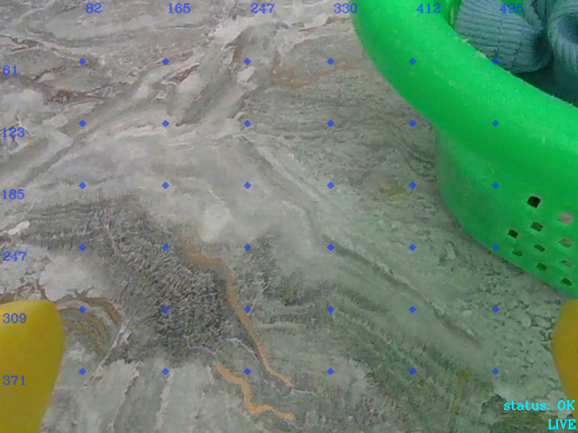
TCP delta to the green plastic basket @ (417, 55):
right 22 millimeters, up 46 millimeters, forward 26 millimeters
